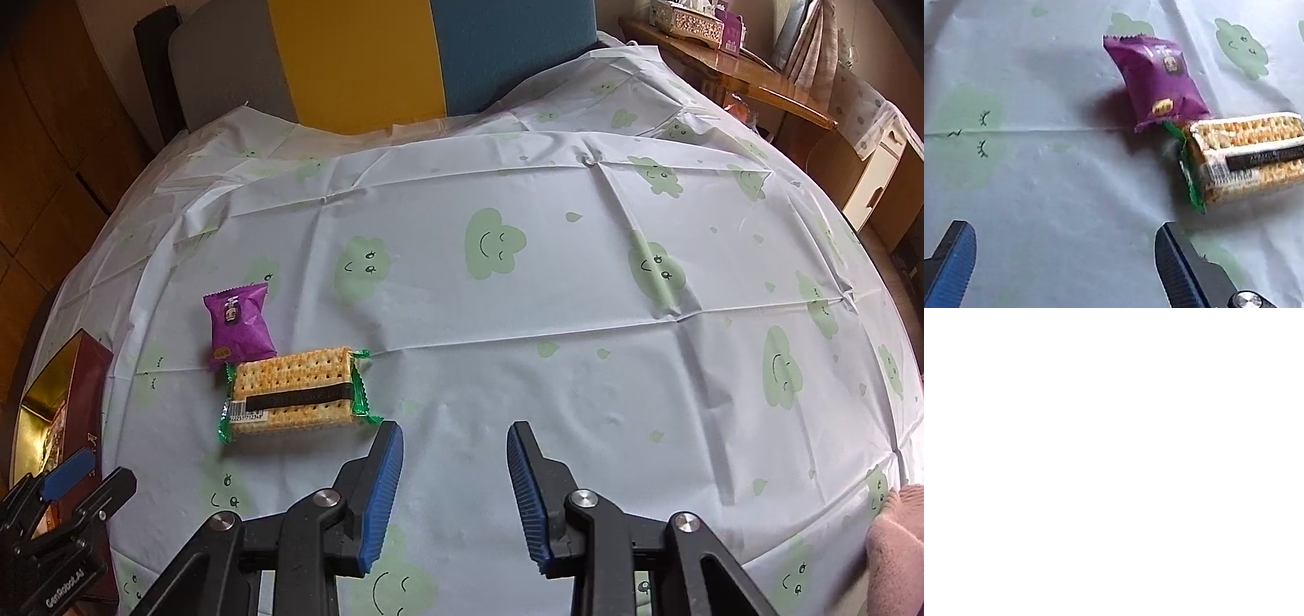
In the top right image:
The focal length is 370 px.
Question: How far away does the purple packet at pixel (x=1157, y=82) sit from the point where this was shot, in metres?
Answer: About 0.203 metres.

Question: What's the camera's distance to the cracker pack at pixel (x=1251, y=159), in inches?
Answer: About 7.8 inches.

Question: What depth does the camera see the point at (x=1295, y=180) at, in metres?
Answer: About 0.203 metres.

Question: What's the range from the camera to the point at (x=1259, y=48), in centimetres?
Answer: About 27.8 centimetres.

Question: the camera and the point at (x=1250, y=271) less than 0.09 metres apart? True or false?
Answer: False.

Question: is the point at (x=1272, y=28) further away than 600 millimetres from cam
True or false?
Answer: False.

